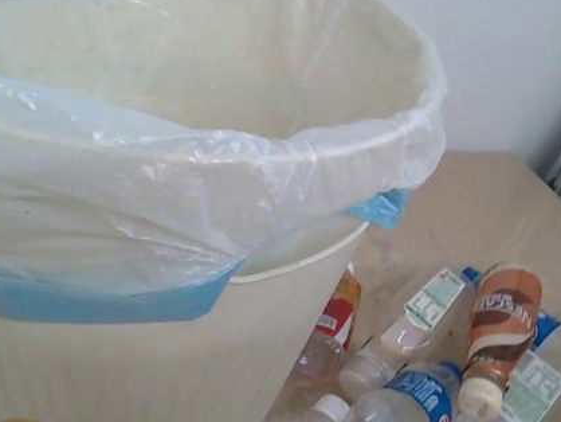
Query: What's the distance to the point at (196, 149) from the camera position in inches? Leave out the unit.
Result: 6
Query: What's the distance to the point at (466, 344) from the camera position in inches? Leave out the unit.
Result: 18
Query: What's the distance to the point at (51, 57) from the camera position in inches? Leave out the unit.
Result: 14
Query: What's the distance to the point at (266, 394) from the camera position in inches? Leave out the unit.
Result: 12
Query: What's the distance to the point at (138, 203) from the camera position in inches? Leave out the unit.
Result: 6
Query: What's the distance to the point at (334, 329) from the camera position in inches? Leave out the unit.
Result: 17
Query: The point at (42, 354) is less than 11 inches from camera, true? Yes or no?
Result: Yes.
